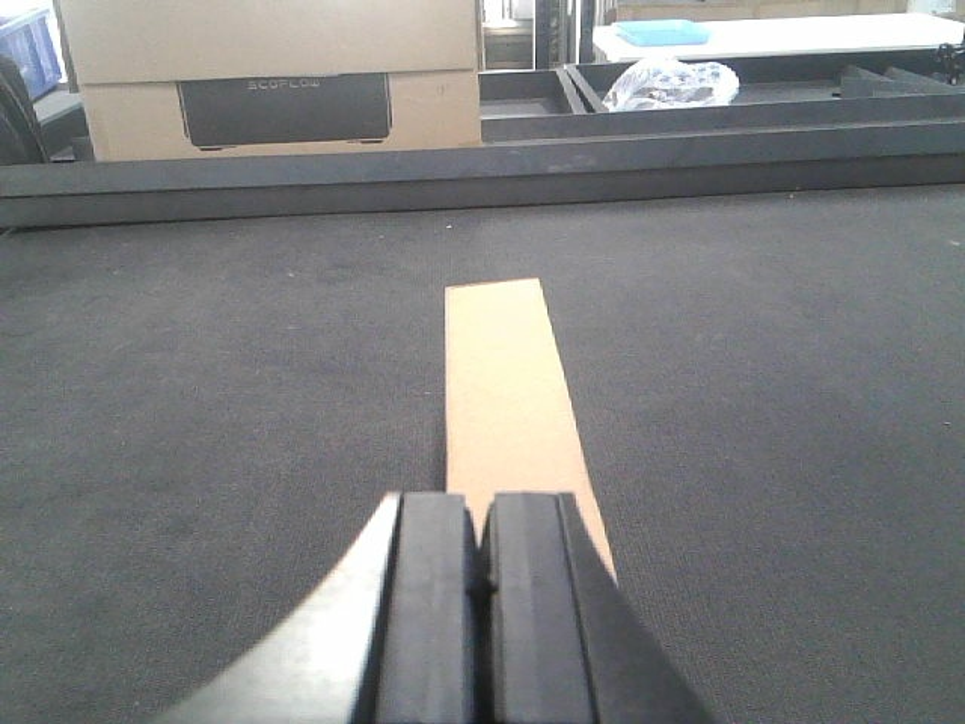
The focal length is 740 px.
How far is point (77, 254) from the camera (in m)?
0.879
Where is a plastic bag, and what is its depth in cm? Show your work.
Location: (655, 82)
Edge pixels: (615, 85), (738, 79)
Span in the image = sqrt((738 - 615)^2 + (85 - 79)^2) = 123 px
Physical span: about 25.7 cm
Distance = focal length * physical span / span in the image = 740 * 25.7 / 123 = 154.6 cm
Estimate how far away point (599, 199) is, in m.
0.951
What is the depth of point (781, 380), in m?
0.588
